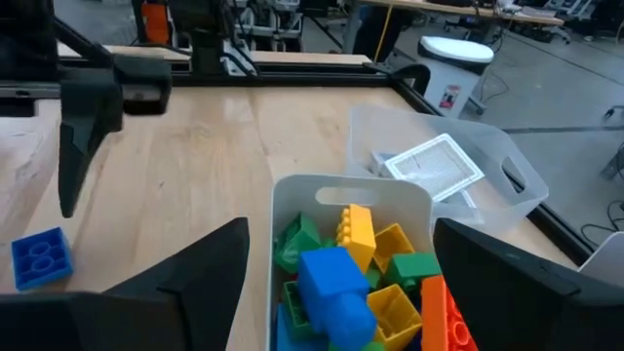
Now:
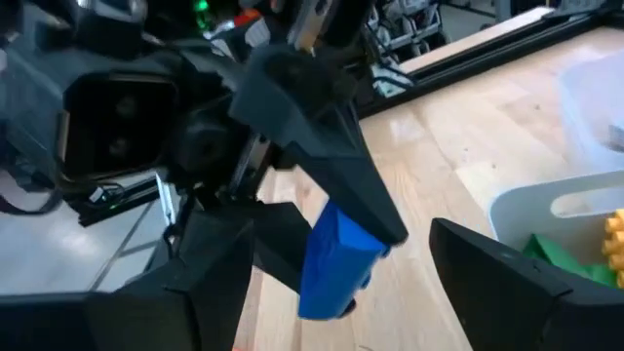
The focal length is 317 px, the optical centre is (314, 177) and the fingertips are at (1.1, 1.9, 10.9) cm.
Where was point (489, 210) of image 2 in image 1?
[274, 187]
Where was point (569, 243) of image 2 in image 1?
[320, 221]
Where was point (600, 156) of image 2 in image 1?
[354, 170]
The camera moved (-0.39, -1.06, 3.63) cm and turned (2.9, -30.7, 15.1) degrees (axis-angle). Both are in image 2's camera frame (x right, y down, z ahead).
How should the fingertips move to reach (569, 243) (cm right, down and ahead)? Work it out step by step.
Match in image 1: (320, 221)
Lens distortion: small
With the camera's turn undone = (320, 221) rotated by (-2.9, 30.7, -15.1) degrees = (527, 218)
Disparity in x = 527 - 569 = -42 px
Pixels from centre = 527 - 314 = 213 px
Depth = (focal length * move right - pixels from centre * move ahead) / disparity = (317 * (-0.39) - 213 * 3.63) / (-42) = (-123.63 - 773.19) / (-42) = -896.82 / (-42) = 21.4 cm
Right of the camera: about 17.5 cm
Down from the camera: about 4.5 cm
Offset = (right, down, depth) - fingertips = (17.5, 4.5, 21.4) - (1.1, 1.9, 10.9) = (16.4, 2.6, 10.5) cm
Between the fingers? no
